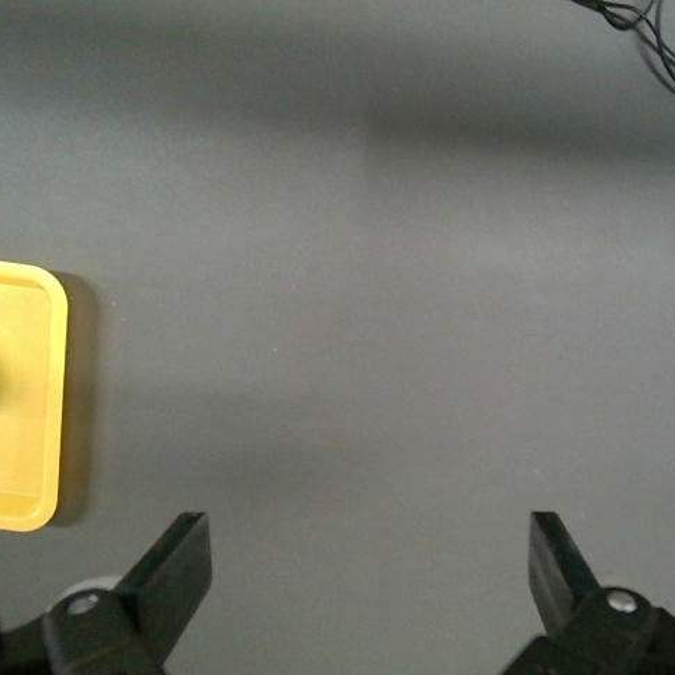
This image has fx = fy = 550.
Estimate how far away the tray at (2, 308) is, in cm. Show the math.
True span ≈ 26.4 cm
Opposite edges: (4, 262), (4, 528)
Apparent span = 528 − 262 = 266 px
Depth = focal length × true span / apparent span = 550 × 26.4 / 266 = 54.6 cm
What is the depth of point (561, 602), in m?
0.117
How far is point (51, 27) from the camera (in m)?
0.502
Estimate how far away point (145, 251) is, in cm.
52.8
